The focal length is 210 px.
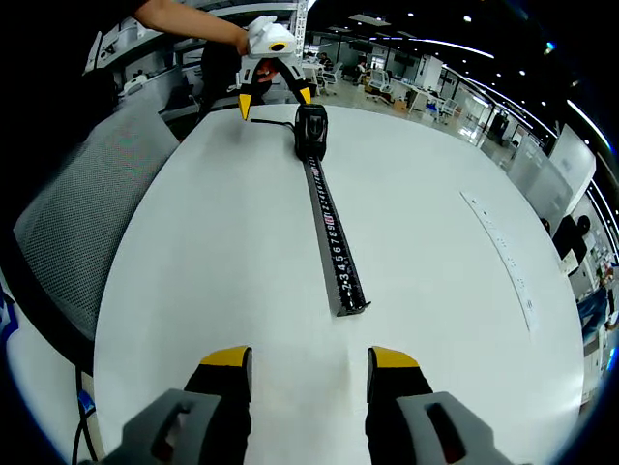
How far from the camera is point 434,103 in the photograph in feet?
9.188

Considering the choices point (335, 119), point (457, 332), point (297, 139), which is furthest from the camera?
point (335, 119)

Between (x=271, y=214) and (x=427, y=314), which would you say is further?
(x=271, y=214)

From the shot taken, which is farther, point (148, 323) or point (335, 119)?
point (335, 119)

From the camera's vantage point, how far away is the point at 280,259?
190 mm

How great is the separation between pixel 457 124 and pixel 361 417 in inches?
197.72

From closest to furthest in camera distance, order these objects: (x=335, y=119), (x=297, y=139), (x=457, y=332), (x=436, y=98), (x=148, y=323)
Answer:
(x=148, y=323) → (x=457, y=332) → (x=297, y=139) → (x=335, y=119) → (x=436, y=98)

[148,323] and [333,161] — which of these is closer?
[148,323]

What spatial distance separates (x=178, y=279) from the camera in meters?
0.164

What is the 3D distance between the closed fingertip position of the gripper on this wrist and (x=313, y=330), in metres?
0.030

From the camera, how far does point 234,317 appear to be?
0.153 metres

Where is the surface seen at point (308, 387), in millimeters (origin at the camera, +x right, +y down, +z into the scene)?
(-3, 105, 128)

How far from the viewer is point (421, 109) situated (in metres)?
2.992

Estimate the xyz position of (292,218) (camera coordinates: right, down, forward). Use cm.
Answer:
(-2.1, -3.1, 22.0)

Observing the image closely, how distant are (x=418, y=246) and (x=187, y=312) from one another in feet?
0.819

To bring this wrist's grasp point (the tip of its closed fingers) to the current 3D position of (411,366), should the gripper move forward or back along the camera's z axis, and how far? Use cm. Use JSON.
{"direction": "back", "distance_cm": 5.0}

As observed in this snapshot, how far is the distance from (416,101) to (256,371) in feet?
14.759

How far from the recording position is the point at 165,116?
830mm

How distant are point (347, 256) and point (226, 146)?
28.3 centimetres

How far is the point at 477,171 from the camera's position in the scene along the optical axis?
399mm

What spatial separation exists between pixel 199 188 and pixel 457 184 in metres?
0.460

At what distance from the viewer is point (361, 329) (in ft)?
0.520

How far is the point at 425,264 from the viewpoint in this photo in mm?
203

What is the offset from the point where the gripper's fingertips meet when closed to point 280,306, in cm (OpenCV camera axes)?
(-3.1, -1.2, 3.8)

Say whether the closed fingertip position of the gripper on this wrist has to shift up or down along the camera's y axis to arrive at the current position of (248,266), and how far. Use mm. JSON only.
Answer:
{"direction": "up", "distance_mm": 44}

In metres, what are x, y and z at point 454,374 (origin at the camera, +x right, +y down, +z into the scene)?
(0.138, 0.123, 0.133)

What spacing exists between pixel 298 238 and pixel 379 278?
89mm
